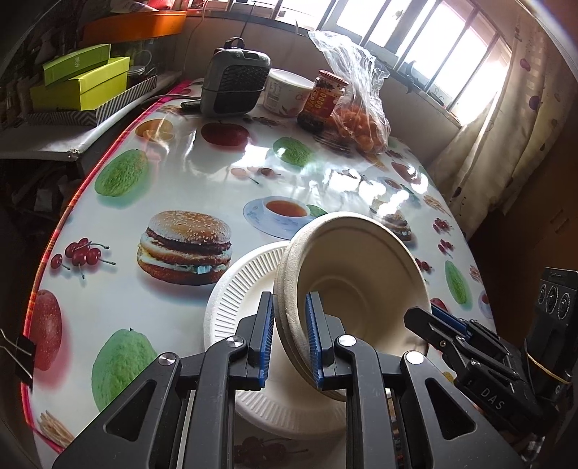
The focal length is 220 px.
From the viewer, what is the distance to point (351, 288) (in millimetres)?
183

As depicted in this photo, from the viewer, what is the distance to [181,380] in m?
0.063

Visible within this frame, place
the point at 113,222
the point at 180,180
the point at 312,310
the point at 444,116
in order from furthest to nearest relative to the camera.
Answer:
the point at 444,116, the point at 180,180, the point at 113,222, the point at 312,310

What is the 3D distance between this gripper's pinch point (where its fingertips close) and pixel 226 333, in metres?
0.056

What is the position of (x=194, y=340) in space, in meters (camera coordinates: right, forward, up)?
(-0.076, 0.156, -0.080)

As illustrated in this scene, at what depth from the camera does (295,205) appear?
0.918 feet

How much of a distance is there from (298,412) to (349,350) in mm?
95

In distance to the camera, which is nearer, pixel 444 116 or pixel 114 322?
pixel 114 322

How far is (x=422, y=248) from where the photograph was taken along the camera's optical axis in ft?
1.102

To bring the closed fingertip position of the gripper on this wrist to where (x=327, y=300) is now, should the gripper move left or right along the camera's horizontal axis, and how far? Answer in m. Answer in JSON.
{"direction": "right", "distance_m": 0.032}

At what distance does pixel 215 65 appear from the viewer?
0.249 m

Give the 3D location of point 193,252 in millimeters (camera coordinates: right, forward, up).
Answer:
(-90, 199, -10)

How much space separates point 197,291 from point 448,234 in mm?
495

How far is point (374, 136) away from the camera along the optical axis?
44.5cm

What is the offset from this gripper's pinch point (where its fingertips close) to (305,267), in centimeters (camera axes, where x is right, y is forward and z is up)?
(1.2, 2.3, 1.7)

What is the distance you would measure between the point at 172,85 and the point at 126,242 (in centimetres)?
57.5

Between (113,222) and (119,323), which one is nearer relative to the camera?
(119,323)

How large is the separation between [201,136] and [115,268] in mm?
240

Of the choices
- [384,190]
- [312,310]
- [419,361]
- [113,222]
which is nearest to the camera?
[419,361]

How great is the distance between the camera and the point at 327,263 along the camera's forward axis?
169 mm

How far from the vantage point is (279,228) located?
0.822ft

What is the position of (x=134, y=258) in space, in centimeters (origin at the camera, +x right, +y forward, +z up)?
(-14.3, 17.2, -1.6)

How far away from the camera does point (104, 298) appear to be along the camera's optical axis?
0.141m

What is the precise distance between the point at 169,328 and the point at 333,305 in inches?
5.38

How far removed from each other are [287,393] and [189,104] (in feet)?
1.478

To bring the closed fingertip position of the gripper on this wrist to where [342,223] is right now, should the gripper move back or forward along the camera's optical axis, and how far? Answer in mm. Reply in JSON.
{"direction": "forward", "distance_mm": 26}
